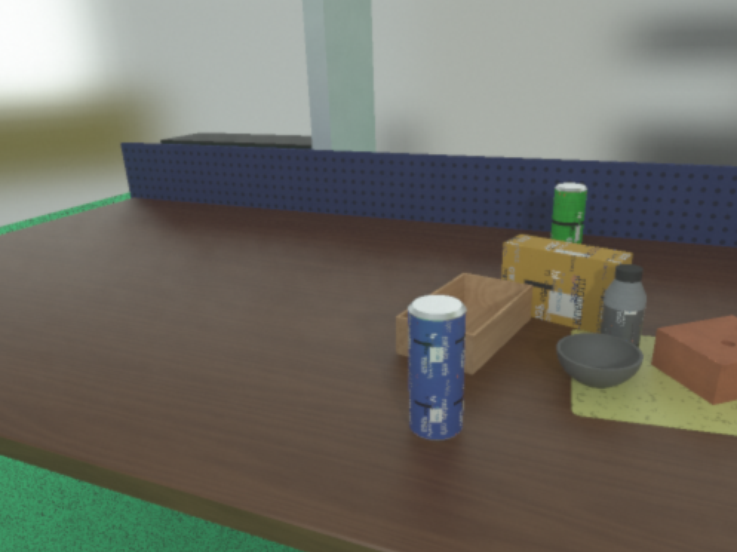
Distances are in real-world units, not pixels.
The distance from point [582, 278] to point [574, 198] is 27.3 cm.
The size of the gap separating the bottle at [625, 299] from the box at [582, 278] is 2.1 cm.
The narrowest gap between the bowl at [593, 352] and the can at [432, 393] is 13.6 cm.
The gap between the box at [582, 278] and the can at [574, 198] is 18.7 cm.
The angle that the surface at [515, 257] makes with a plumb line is 0°.
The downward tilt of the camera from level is 20°.
